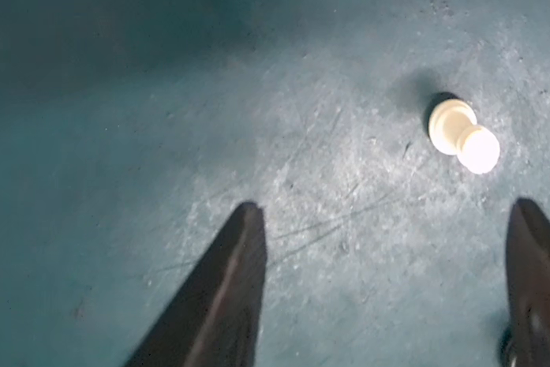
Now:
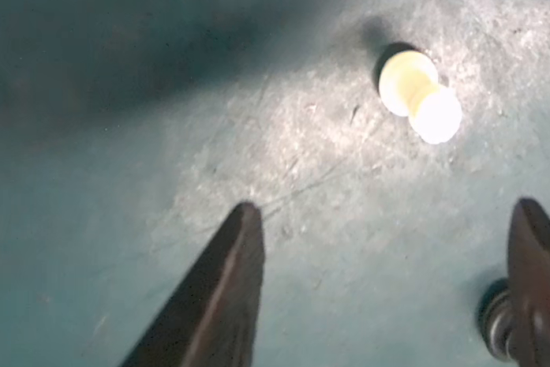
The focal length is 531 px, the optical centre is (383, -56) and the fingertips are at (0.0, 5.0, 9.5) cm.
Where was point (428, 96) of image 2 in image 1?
[472, 136]
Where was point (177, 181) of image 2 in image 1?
[261, 192]
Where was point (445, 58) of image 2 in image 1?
[483, 109]
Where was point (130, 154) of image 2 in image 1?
[227, 163]
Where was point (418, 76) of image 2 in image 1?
[463, 120]
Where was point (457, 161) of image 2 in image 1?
[488, 201]
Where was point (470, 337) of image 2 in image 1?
out of view
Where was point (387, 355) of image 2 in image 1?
out of view
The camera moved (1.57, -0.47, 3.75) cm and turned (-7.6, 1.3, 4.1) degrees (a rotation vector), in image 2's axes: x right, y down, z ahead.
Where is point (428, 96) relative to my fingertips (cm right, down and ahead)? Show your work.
In image 1: (472, 136)
Lens distortion: small, but non-square pixels can throw off triangulation
Estimated depth: about 13.3 cm
Right of the camera: about 1.1 cm
Down from the camera: about 3.6 cm
From the fingertips = (right, down, depth) - fingertips = (1.1, 3.6, 13.3) - (0.0, 5.0, 9.5) = (1.1, -1.4, 3.8) cm
Between the fingers? no
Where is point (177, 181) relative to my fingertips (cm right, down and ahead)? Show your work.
In image 1: (261, 192)
Lens distortion: small
Corrected for the turn = (261, 192) rotated by (7.6, -1.3, -4.1) degrees = (270, 120)
Disparity in x = 270 - 177 = 93 px
Pixels from centre = 270 - 383 = -113 px
Depth = (focal length * move right - pixels from centre * move ahead) / disparity = (531 * 1.57 - (-113) * 3.75) / 93 = (833.67 - (-423.75)) / 93 = 1257.42 / 93 = 13.5 cm
Right of the camera: about -5.3 cm
Down from the camera: about 5.7 cm
From the fingertips = (right, down, depth) - fingertips = (-5.3, 5.7, 13.5) - (0.0, 5.0, 9.5) = (-5.3, 0.7, 4.0) cm
Between the fingers? no
